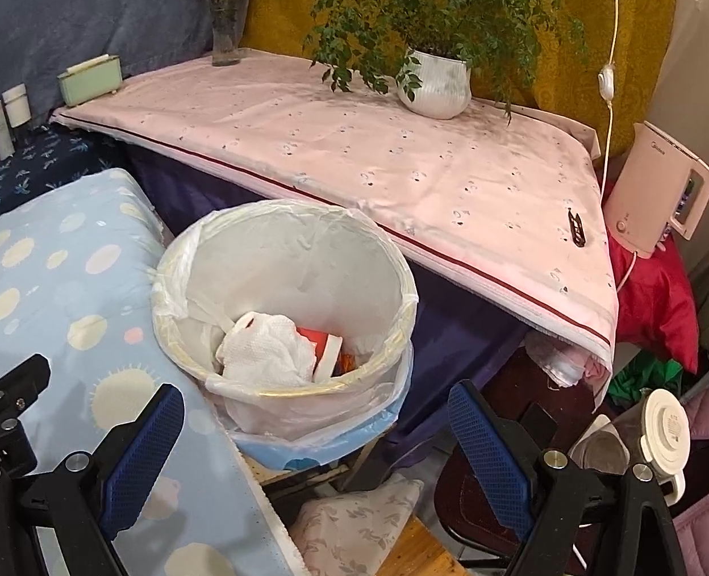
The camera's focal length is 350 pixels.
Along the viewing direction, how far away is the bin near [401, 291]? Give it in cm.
33.2 cm.
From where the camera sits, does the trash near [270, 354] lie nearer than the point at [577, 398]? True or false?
True.
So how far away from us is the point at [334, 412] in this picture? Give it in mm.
I'd say 286 mm.
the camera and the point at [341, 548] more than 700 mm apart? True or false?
False.
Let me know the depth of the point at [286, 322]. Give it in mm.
Close to 420 mm.
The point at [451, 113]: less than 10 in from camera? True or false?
False.
